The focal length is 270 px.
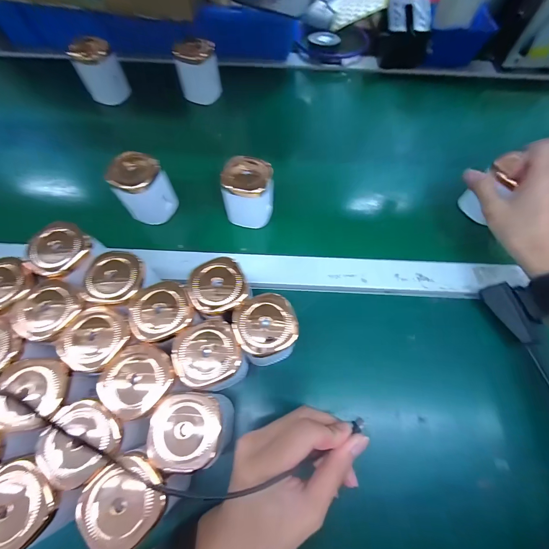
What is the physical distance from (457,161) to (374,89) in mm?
263

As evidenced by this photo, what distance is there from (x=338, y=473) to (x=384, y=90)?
2.388ft

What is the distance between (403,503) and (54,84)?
1.164 meters

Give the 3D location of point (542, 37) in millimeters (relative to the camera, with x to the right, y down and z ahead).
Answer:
(442, -390, 452)

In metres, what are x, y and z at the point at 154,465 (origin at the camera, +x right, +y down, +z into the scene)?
(-0.088, 0.140, 0.200)

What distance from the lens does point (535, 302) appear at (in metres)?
0.285

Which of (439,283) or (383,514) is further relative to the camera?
(439,283)

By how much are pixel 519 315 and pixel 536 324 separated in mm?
16

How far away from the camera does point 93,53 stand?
0.435 metres

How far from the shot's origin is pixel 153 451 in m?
0.204

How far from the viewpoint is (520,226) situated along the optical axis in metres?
0.287

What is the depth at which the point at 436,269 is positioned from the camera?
349 mm

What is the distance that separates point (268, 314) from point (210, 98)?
1.360ft

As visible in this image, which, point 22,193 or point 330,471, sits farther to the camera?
point 22,193

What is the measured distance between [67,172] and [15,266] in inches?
30.16

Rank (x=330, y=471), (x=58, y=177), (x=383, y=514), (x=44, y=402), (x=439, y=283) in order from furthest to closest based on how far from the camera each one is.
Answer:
(x=58, y=177), (x=439, y=283), (x=383, y=514), (x=44, y=402), (x=330, y=471)

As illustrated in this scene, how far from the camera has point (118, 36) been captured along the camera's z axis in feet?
1.431

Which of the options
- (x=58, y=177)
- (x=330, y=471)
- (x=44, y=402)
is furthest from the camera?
(x=58, y=177)

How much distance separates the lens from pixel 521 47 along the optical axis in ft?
1.532

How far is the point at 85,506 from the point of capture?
0.188 metres

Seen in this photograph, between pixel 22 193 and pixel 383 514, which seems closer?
pixel 383 514

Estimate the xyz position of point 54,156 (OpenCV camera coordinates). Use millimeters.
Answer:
(-651, -349, 811)

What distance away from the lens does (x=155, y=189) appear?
33.5 cm
